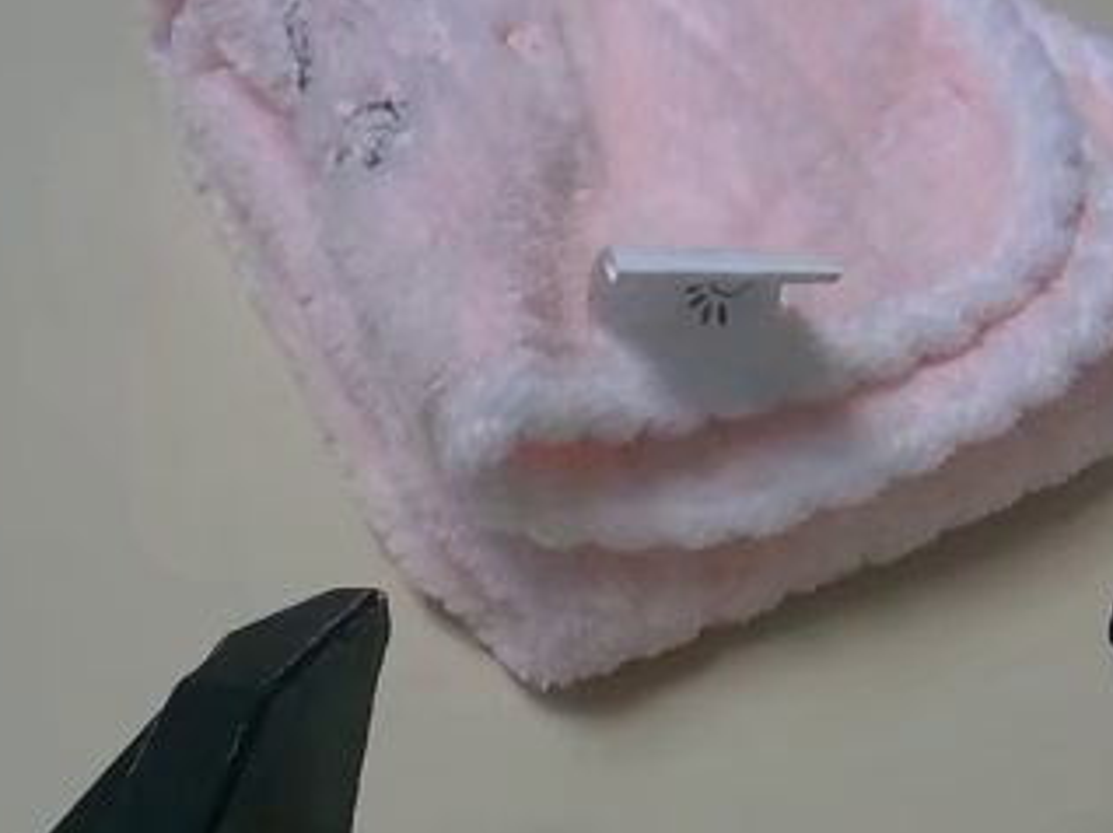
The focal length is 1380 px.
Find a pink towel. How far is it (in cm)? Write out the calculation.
Pixel: (638, 26)
Edges: (279, 333), (1043, 11)
Size in pixels = √((1043 - 279)² + (333 - 11)²) = 829 px
True size ≈ 13.6 cm
Depth = focal length × true size / size in pixels = 1380 × 13.6 / 829 = 22.6 cm
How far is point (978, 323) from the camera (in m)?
0.189
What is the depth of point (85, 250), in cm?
23.0
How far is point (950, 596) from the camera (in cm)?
19.5
